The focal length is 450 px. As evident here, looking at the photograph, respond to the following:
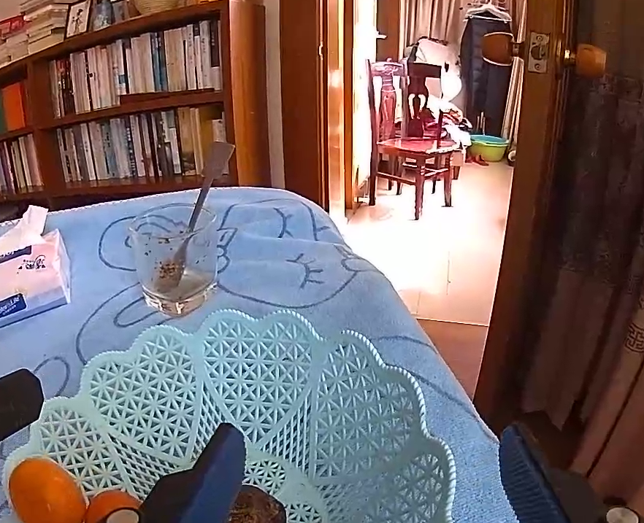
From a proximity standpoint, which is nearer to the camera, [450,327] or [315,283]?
[315,283]

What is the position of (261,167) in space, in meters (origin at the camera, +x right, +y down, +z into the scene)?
(-0.191, -0.294, 1.370)

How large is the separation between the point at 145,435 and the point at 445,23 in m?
5.125

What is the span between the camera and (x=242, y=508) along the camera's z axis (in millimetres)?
173

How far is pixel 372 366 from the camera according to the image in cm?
20.7

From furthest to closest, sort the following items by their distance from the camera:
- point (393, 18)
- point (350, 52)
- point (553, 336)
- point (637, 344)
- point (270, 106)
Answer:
point (393, 18) > point (350, 52) > point (270, 106) > point (553, 336) > point (637, 344)

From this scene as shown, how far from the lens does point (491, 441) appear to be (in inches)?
8.12

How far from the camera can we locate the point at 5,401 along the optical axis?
0.369 feet

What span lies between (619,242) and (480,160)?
3446 millimetres

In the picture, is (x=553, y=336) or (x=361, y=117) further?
(x=361, y=117)

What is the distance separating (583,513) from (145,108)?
141.0 cm

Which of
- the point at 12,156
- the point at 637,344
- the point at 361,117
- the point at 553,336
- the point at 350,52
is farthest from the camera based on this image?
the point at 361,117

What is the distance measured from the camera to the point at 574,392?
37.03 inches

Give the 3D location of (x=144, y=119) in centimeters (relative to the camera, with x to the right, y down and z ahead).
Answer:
(-56.5, -46.1, 130.5)

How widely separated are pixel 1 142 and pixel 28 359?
1736mm

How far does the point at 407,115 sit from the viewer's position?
295.1 centimetres

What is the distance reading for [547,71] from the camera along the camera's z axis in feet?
1.676

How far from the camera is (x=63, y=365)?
0.994 ft

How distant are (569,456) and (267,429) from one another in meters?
0.996

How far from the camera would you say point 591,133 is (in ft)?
2.539

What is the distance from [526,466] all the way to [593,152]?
35.61 inches

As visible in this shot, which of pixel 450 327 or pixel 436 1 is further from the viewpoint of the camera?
pixel 436 1

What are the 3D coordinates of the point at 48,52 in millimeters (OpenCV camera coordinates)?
(-939, -734, 1205)
